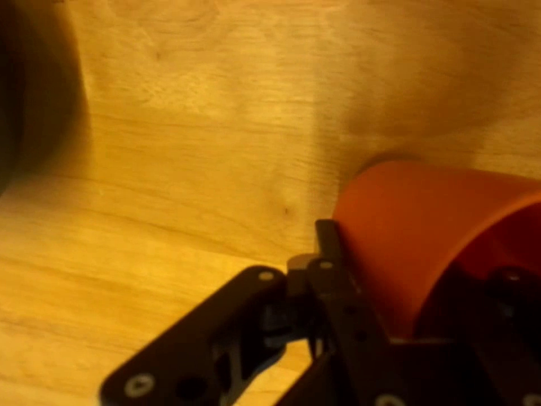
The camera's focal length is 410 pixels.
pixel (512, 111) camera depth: 16.2 centimetres.
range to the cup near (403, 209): 12.8 centimetres.
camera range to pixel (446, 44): 15.8 centimetres.
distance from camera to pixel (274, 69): 18.0 centimetres.
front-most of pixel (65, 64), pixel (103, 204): Pixel (65, 64).
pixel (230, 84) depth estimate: 18.8 centimetres.
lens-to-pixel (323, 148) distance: 19.0 centimetres.
